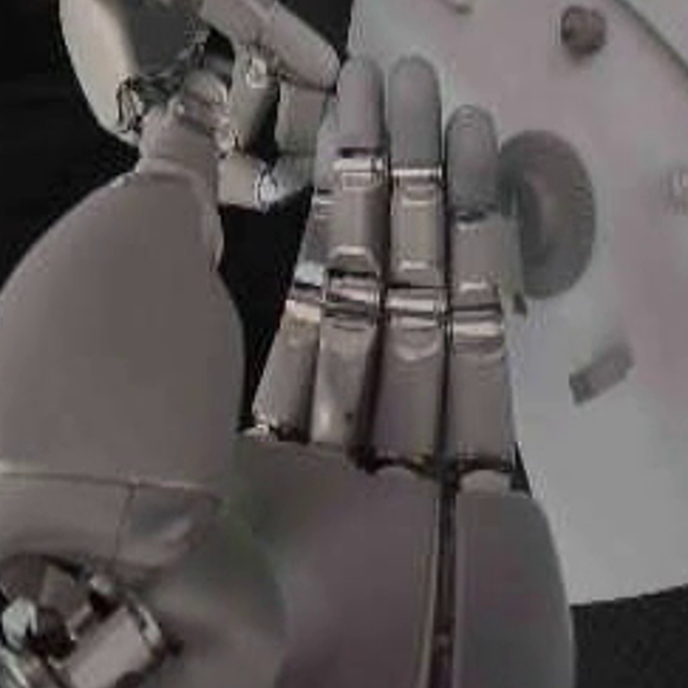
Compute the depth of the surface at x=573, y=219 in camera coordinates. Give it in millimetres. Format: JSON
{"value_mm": 152}
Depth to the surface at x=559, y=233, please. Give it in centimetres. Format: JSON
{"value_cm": 15.9}
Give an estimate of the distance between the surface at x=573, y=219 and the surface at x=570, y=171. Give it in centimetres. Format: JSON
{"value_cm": 1.6}
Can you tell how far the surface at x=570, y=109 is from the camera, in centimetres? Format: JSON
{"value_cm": 14.1}
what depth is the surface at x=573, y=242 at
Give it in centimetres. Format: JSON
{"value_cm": 15.5}
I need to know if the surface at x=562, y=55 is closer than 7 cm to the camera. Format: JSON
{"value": false}
